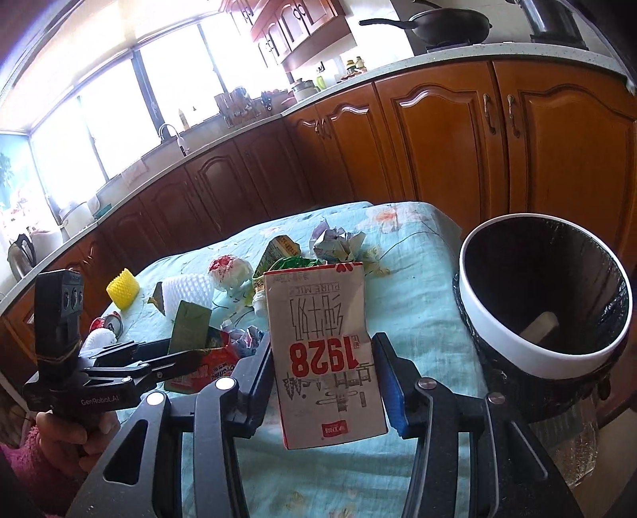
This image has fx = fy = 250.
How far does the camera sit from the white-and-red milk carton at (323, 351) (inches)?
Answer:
Around 4.0 inches.
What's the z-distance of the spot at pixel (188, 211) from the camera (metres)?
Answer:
Around 1.457 metres.
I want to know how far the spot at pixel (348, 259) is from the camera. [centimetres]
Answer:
Around 28.7 centimetres.
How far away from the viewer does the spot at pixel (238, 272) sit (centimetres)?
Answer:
Around 32.6 centimetres.
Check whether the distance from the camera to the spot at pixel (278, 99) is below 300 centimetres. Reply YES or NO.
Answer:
YES.
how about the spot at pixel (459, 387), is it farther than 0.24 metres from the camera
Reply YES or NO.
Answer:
NO.
